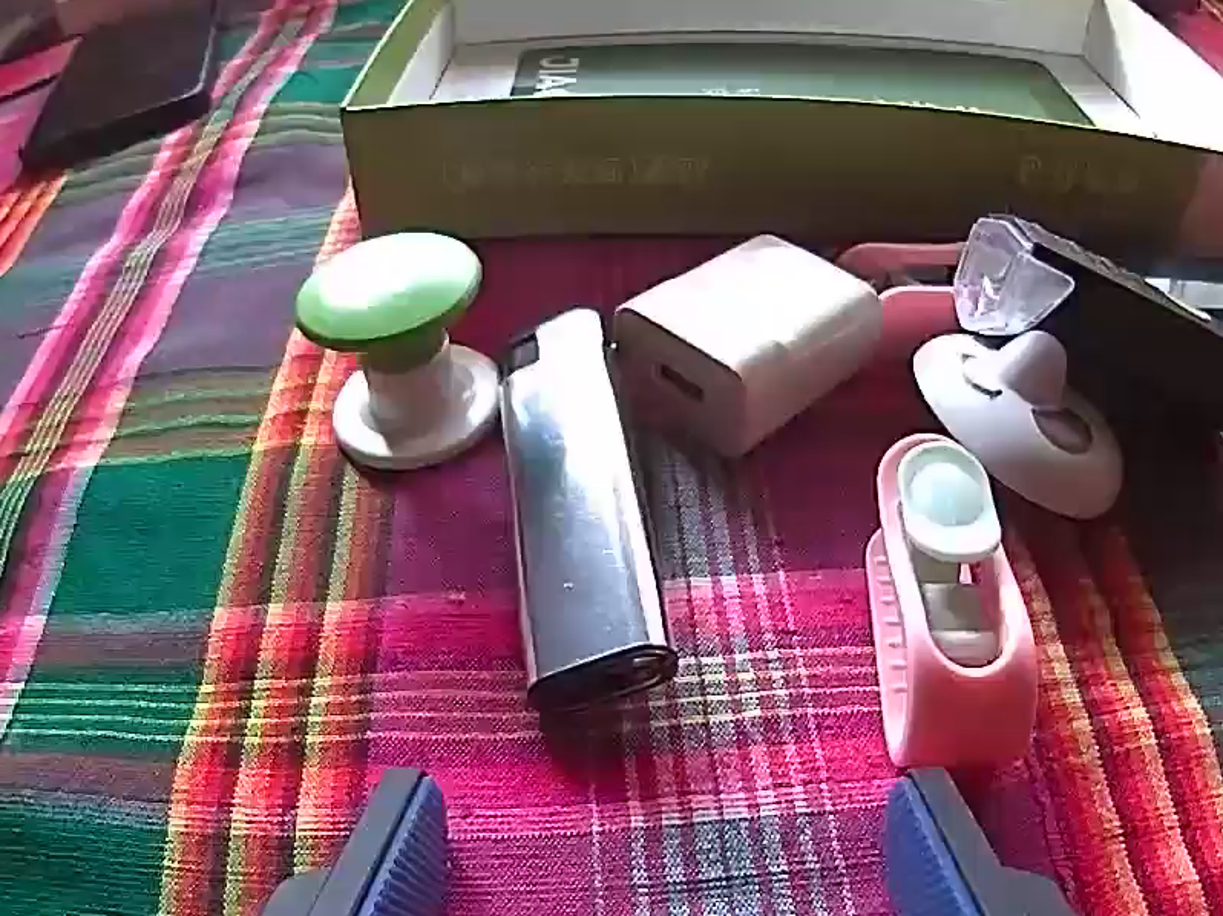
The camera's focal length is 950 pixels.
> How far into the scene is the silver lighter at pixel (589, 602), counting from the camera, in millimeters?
I'd say 135 millimeters.
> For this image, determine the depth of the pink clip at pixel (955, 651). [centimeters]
Approximately 11.8 centimeters.
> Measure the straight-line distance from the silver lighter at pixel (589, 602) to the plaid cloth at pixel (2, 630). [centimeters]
Straight line: 11.2 centimeters.
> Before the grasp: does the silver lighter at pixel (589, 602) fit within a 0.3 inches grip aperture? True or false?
false
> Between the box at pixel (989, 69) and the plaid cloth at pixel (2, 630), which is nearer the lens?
The plaid cloth is in front.
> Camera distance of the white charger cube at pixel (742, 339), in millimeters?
It's 157 millimeters away.
